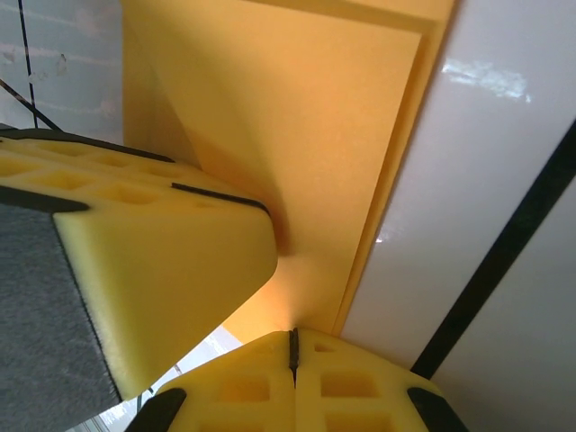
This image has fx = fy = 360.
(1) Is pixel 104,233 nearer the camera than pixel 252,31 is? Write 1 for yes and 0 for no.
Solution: 1
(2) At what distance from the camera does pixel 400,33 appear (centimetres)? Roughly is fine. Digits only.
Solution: 6
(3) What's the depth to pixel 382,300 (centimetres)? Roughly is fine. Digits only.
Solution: 8
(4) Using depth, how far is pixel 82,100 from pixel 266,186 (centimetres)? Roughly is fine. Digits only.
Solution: 10
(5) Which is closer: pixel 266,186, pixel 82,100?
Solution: pixel 266,186
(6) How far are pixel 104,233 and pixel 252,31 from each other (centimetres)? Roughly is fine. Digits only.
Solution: 5
